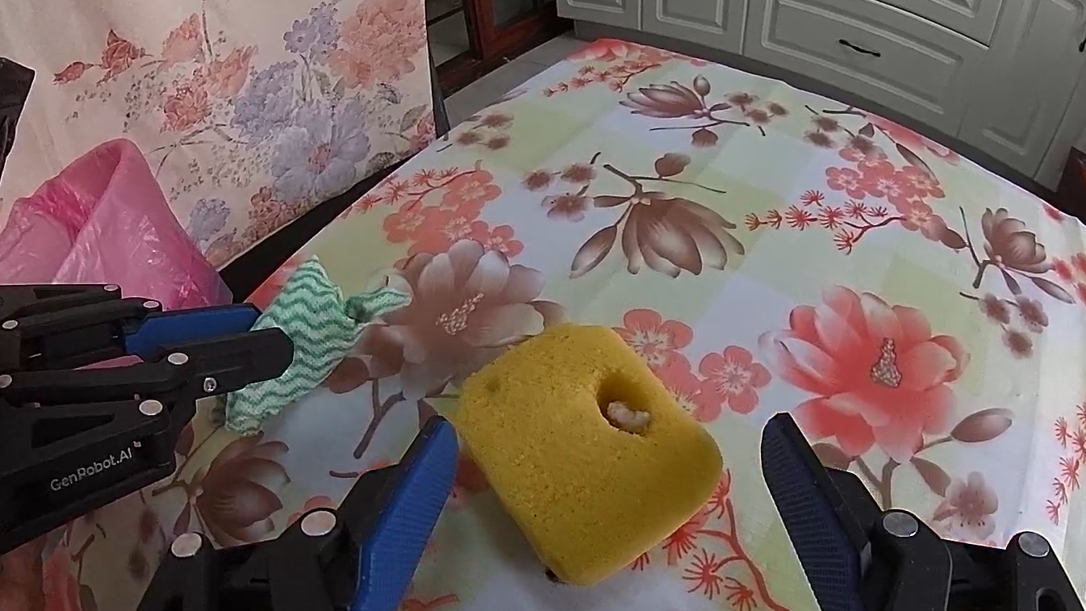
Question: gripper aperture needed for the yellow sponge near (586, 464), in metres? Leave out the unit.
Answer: 0.052

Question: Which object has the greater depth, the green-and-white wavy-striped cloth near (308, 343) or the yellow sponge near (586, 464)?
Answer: green-and-white wavy-striped cloth

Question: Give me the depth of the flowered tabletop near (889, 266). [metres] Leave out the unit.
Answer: 0.194

